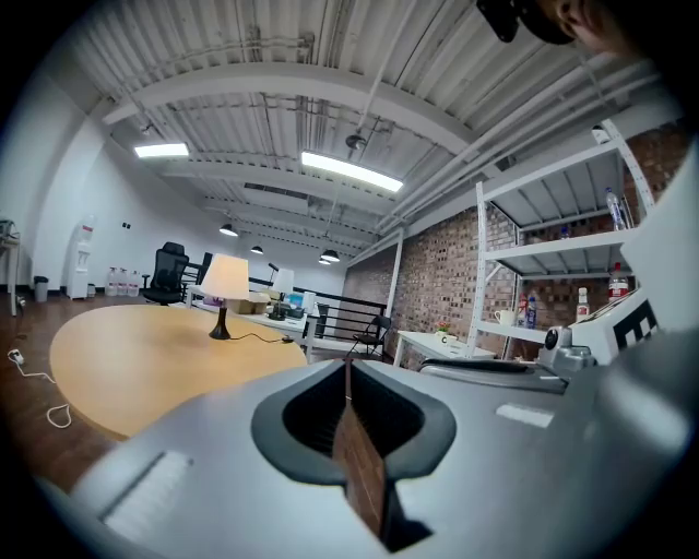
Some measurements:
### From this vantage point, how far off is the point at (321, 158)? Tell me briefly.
Approximately 150cm.

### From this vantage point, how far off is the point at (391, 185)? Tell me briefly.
Approximately 171cm.

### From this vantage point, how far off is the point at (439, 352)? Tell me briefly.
Approximately 108cm.

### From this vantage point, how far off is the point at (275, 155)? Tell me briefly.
Approximately 218cm.

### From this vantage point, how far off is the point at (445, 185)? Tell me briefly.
Approximately 172cm.

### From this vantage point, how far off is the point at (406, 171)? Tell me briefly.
Approximately 211cm.

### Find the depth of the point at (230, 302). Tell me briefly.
Its depth is about 104cm.

